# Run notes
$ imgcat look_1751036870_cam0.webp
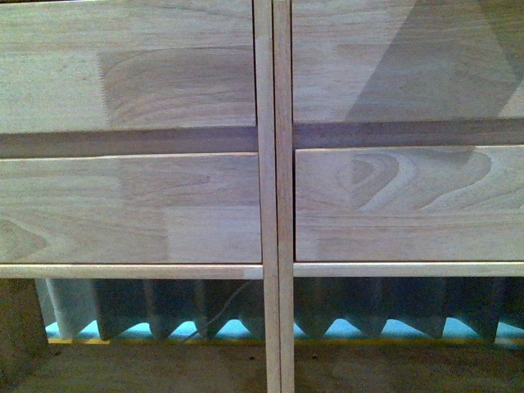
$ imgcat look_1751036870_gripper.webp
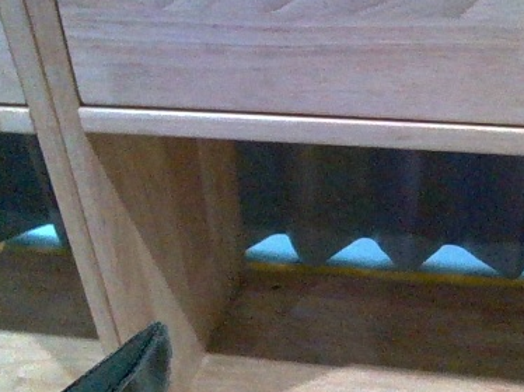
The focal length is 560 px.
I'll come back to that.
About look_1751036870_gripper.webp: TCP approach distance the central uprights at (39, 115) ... 28 centimeters
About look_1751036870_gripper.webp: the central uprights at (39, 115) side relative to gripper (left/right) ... Left
